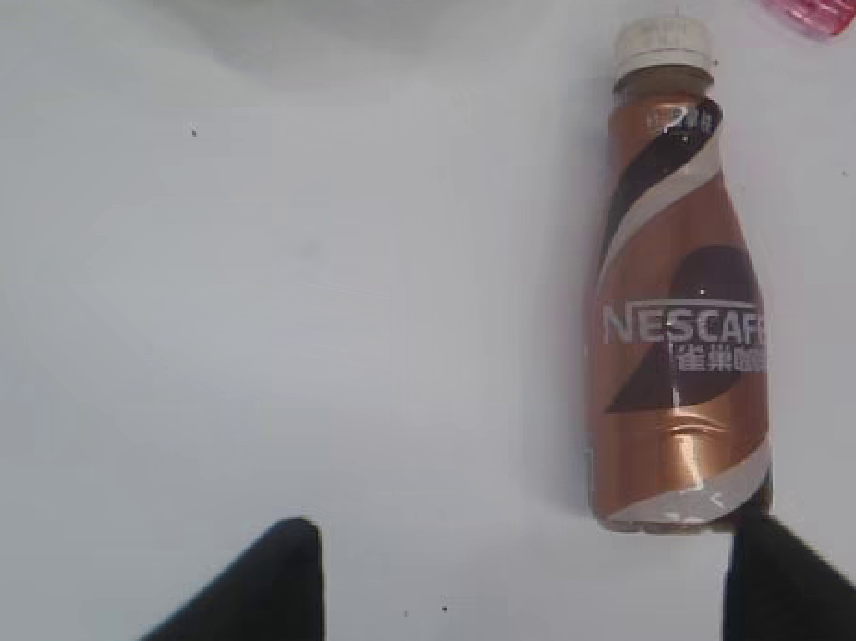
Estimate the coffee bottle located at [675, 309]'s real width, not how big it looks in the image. 1.9 inches
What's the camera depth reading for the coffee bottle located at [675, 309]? 10.6 inches
